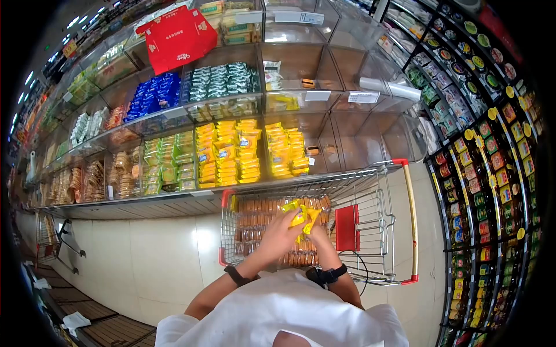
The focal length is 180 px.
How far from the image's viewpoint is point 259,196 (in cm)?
89.7

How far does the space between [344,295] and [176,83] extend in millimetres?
958

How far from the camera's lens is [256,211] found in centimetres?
90.6

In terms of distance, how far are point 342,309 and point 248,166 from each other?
59.4 cm

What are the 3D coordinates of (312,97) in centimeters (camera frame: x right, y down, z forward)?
(13.3, -29.7, 60.6)

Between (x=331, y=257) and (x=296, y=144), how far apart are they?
1.772ft

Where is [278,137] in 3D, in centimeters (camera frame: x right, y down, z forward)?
(0.9, -17.2, 74.9)

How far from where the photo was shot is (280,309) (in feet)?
0.715

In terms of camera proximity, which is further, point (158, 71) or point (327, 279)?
point (158, 71)

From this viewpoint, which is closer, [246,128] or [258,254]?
[258,254]

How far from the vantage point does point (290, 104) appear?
0.714m

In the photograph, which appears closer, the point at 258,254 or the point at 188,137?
the point at 258,254

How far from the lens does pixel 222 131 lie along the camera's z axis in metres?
0.693

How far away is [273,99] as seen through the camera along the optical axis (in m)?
0.659

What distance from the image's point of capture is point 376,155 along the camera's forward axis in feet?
2.696

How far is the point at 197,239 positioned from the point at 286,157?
3.428ft

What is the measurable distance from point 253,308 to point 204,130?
66.7 centimetres

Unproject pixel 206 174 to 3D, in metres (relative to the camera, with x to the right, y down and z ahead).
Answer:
(-0.283, -0.013, 0.681)

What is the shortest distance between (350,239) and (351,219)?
3.82 inches

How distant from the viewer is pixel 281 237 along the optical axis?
14.67 inches

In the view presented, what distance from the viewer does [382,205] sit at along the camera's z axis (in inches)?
23.91
